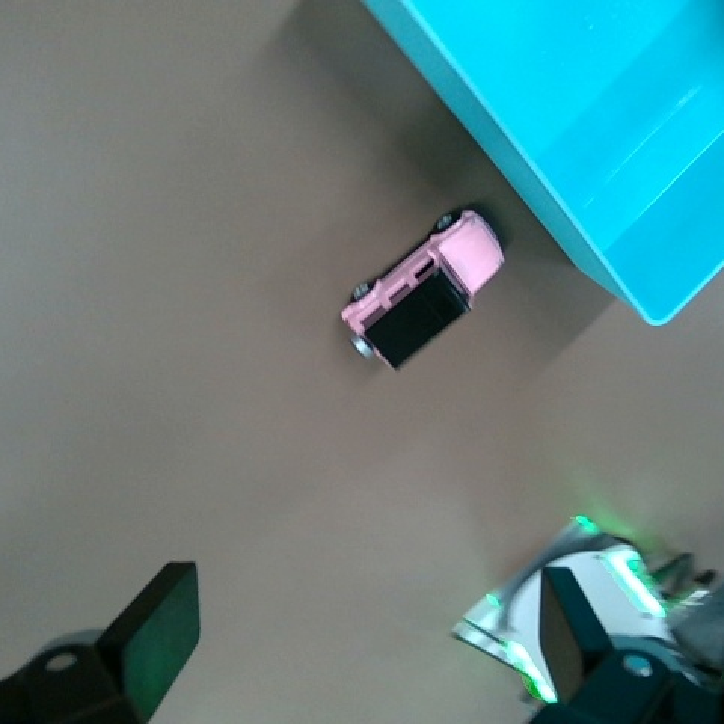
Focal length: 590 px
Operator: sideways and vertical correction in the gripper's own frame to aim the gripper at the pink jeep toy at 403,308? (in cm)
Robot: 0.7 centimeters to the right; 7.0 centimeters up.
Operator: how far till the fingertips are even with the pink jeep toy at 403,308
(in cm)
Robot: 26.3 centimeters.
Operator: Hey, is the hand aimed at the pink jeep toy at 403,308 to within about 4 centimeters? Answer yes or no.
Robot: No.
